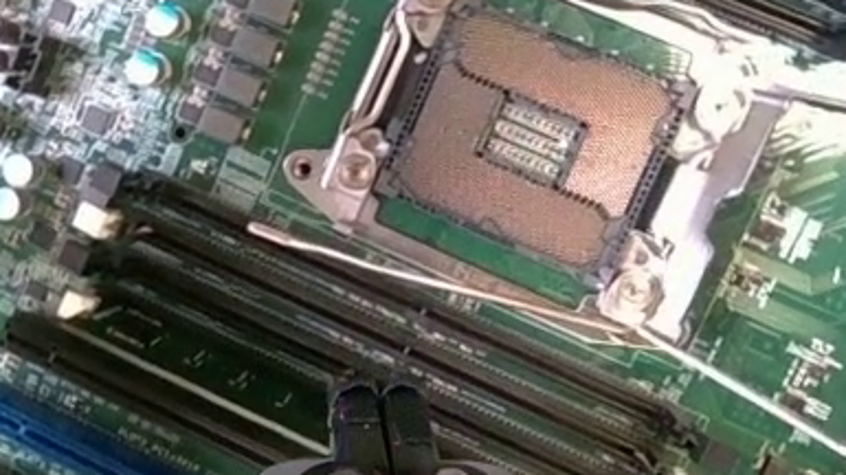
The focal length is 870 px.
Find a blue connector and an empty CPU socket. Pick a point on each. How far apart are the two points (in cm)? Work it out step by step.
Blue connector: at (64, 440), depth ≈ 21.3 cm
Empty CPU socket: at (526, 130), depth ≈ 20.3 cm
Gap across the image ≈ 13.5 cm
Depth gap = 21.3 - 20.3 = 1.0 cm
Total distance = √(gap across the image² + depth gap²) = √(13.5² + 1.0²) = 13.5 cm
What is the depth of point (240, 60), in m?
0.213
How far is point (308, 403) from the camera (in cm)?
19.9
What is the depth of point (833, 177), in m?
0.195
